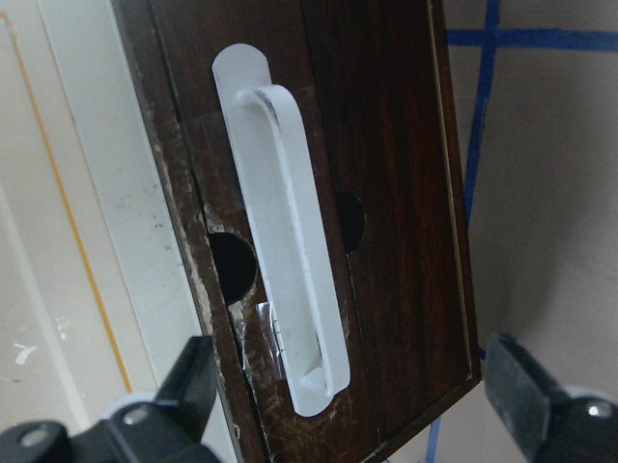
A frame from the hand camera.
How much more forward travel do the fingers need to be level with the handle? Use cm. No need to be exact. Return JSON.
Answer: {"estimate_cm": 8}
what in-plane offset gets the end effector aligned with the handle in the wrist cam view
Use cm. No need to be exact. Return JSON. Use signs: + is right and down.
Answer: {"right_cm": -3, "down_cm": -1}
